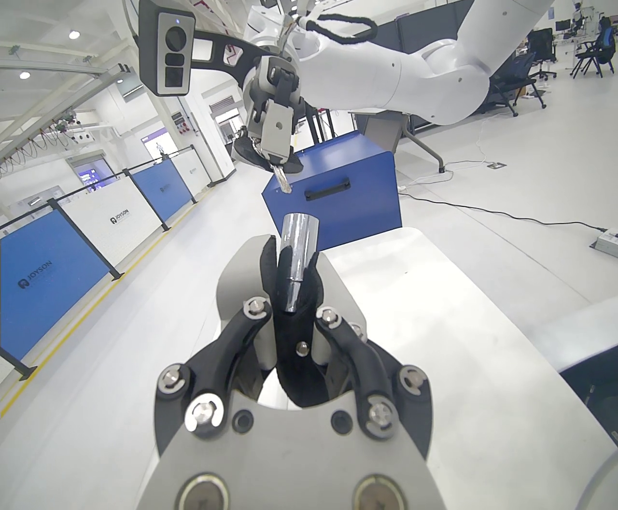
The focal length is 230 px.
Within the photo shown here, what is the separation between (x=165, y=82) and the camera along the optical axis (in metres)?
0.188

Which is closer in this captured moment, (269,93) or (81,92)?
(269,93)

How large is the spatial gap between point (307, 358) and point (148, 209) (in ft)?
15.334

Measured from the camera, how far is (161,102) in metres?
4.582

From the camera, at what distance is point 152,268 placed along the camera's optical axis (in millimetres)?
2874

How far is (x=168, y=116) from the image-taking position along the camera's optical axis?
15.764 ft

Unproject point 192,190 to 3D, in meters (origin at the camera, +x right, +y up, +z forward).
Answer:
(-2.380, 1.598, 5.281)

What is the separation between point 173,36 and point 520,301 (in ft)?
4.812

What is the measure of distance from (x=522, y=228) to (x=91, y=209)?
450.3 centimetres

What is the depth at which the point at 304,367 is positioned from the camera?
0.342 feet

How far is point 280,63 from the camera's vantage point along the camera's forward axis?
0.662ft

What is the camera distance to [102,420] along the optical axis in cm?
123.4

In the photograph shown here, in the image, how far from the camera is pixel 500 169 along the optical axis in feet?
6.539

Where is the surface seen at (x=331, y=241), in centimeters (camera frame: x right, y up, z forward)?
(12.3, 6.2, 79.5)

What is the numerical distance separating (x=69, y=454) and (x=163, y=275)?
175.7 cm

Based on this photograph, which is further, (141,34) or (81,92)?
(81,92)

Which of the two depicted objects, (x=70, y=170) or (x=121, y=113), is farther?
(x=121, y=113)
